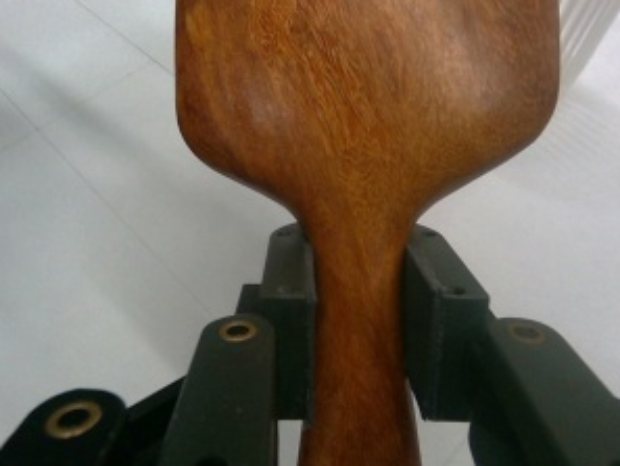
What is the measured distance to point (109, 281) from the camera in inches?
9.22

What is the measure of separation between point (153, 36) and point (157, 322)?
0.766 feet

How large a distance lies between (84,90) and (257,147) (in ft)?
0.95

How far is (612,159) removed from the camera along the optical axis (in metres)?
0.26

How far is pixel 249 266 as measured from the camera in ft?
0.77

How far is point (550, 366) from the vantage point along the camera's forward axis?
62mm

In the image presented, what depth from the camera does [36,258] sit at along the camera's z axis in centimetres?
24.4

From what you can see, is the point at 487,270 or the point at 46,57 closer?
the point at 487,270

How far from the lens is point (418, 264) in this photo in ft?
0.26

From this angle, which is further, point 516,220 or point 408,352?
point 516,220

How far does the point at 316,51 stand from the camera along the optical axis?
0.253 feet

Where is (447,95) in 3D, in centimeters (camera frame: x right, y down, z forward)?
(2.3, -2.3, 7.7)

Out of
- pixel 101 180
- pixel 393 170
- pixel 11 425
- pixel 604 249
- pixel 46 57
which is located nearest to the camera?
pixel 393 170

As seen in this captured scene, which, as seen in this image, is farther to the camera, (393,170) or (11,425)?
(11,425)

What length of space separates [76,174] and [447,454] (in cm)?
25.1

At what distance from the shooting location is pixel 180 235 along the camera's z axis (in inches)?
9.72

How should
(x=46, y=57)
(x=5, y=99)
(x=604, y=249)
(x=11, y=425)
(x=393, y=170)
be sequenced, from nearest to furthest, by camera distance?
(x=393, y=170) → (x=11, y=425) → (x=604, y=249) → (x=5, y=99) → (x=46, y=57)

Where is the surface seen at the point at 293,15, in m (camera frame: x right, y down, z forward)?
(-0.003, -0.037, 0.078)

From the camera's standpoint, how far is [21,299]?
231mm

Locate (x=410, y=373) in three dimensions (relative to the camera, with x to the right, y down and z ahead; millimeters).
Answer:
(18, 25, 82)

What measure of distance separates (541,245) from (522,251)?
1.0 centimetres

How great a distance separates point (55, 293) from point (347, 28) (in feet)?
0.71
